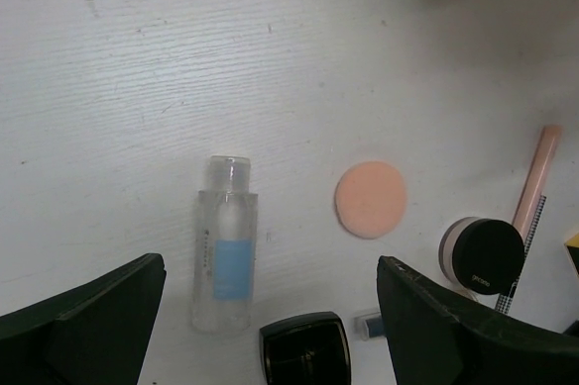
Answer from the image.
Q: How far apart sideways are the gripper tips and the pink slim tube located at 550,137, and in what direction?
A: right: 9.3 inches
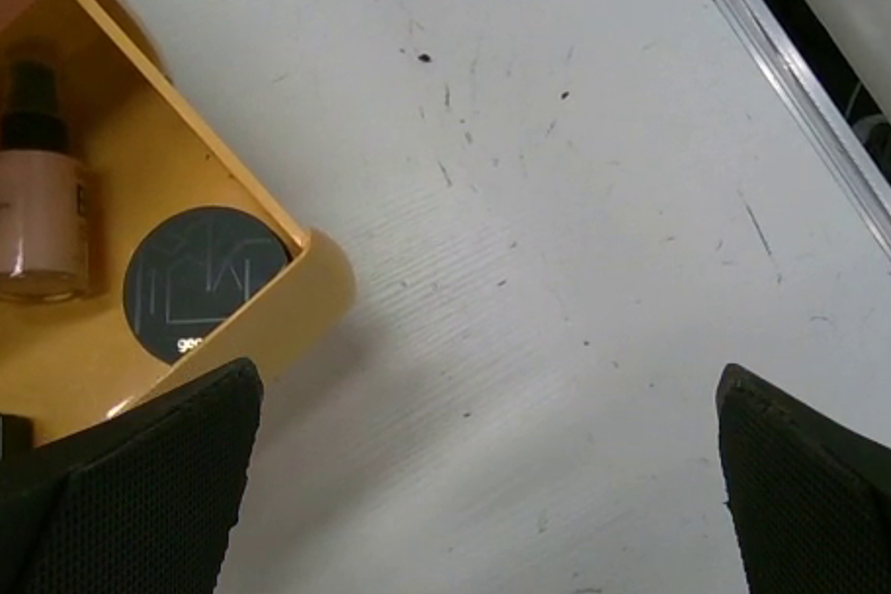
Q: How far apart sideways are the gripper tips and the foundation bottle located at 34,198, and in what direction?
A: left: 6.8 inches
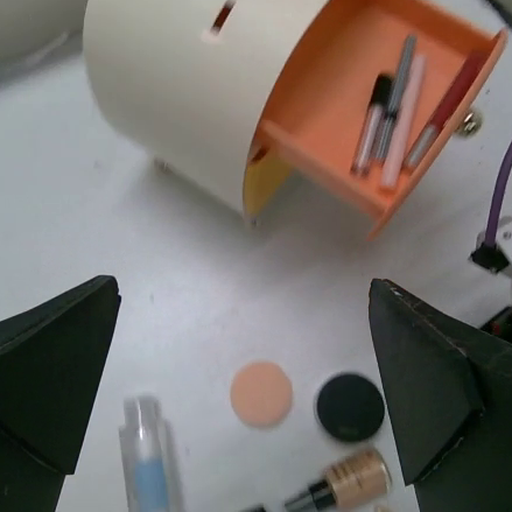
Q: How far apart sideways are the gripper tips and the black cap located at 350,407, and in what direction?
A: right: 3.5 inches
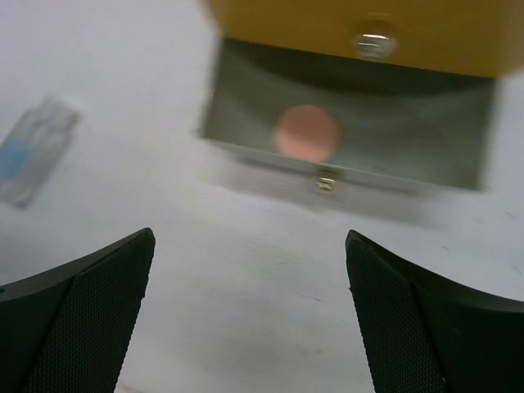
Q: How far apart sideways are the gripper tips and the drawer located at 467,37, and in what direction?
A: right: 4.8 inches
